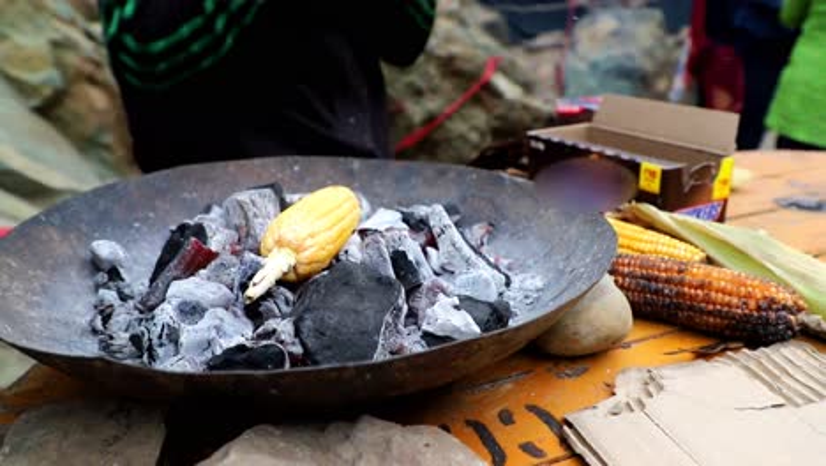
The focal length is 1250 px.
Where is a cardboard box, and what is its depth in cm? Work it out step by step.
Position in the image: (653, 150)
Edges: (530, 131), (733, 166)
Apparent size = sqrt((733 - 530)^2 + (166 - 131)^2) = 206 px
Real size: about 22.3 cm
Depth = focal length * real size / apparent size = 1250 * 22.3 / 206 = 135.3 cm
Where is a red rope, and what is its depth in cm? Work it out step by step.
Position in the image: (450, 108)
Edges: (396, 152), (500, 60)
Apparent size = sqrt((500 - 396)^2 + (152 - 60)^2) = 139 px
Real size: about 26.5 cm
Depth = focal length * real size / apparent size = 1250 * 26.5 / 139 = 238.3 cm
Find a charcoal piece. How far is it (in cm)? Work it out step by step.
Position in the image: (345, 313)
Edges: (306, 353), (382, 276)
Apparent size = sqrt((382 - 306)^2 + (353 - 276)^2) = 108 px
Real size: about 8.3 cm
Depth = focal length * real size / apparent size = 1250 * 8.3 / 108 = 96.1 cm
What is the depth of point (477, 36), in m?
2.47
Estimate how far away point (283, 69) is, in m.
1.39
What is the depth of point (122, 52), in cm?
131.9
